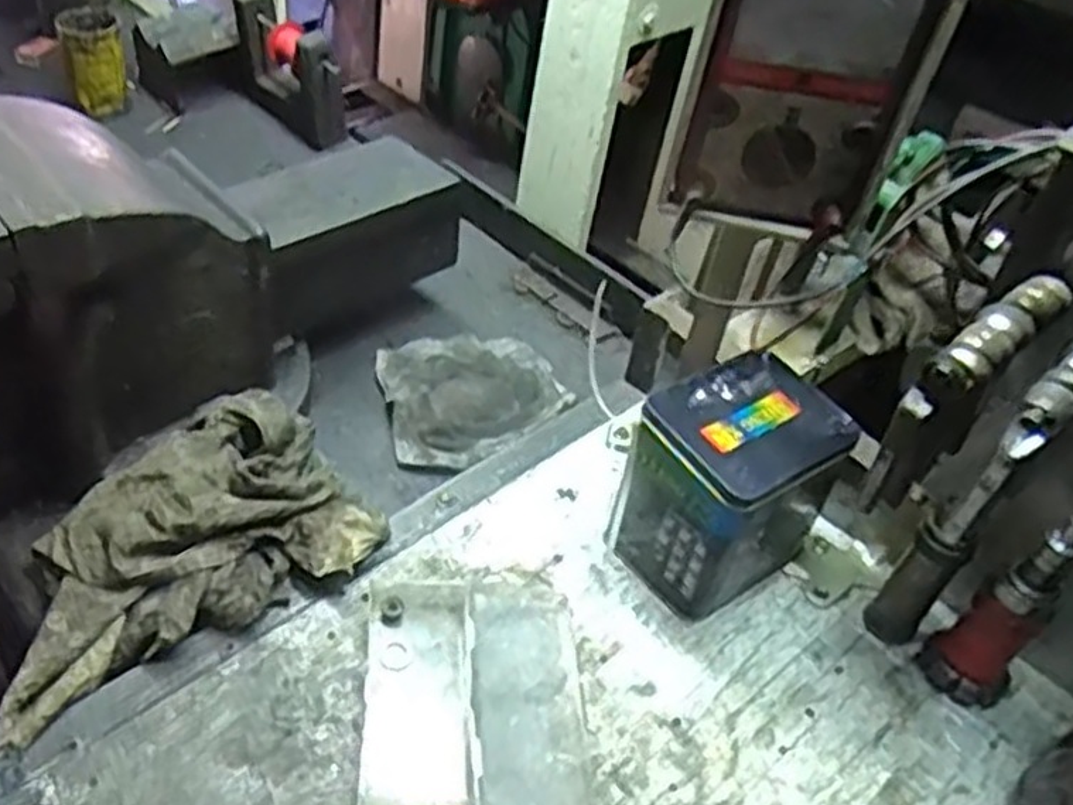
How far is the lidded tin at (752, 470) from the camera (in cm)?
66.0
